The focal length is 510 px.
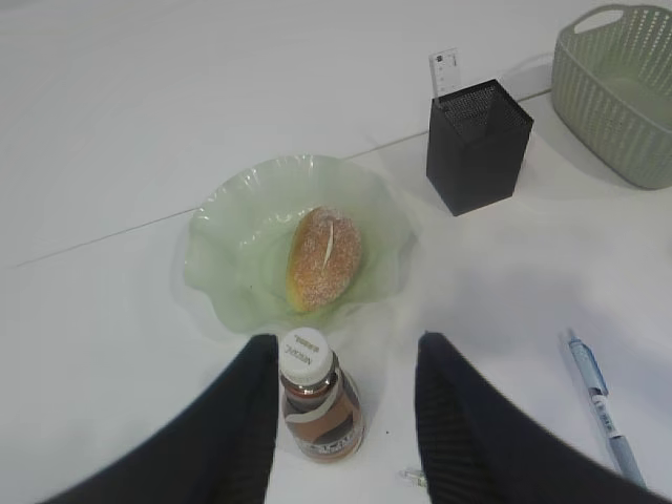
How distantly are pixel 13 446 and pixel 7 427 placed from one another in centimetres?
2.0

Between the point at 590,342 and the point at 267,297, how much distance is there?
302mm

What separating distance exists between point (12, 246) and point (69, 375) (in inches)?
7.82

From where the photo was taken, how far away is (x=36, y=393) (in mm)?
484

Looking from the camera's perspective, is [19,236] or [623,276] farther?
[19,236]

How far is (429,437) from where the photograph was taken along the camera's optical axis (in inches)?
4.16

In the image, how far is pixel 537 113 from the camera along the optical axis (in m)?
0.643

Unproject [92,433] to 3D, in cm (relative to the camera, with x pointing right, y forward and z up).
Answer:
(-21.4, 45.6, -17.3)

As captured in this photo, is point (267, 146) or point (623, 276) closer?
point (623, 276)

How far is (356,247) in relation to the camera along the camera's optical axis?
491 mm

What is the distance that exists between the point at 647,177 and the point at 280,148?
16.20 inches

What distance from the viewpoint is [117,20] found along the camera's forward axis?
872 millimetres

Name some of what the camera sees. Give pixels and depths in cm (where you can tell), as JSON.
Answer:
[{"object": "clear ruler", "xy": [445, 77]}, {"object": "bread", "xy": [320, 258], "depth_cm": 46.7}, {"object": "black mesh pen holder", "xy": [478, 148]}, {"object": "green wavy plate", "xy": [226, 263], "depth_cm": 52.3}, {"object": "green basket", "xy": [618, 93]}]

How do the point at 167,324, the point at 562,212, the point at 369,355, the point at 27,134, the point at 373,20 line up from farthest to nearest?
the point at 373,20, the point at 27,134, the point at 562,212, the point at 167,324, the point at 369,355

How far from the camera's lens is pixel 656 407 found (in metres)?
0.421

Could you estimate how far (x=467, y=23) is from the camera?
30.42 inches

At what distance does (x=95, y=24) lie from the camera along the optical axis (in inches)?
34.25

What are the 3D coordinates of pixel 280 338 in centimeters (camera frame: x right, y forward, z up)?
(-5.3, 48.8, -9.8)
